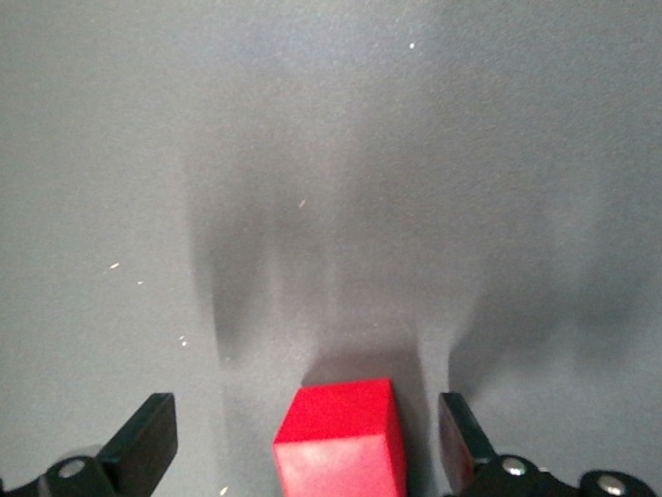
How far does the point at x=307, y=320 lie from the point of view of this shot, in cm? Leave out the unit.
16.5
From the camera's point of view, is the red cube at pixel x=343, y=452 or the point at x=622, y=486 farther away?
red cube at pixel x=343, y=452
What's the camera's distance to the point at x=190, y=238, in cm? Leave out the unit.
16.7
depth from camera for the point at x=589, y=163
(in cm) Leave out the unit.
13.7
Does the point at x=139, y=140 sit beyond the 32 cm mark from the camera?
Nope
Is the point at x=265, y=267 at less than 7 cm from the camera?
Nope
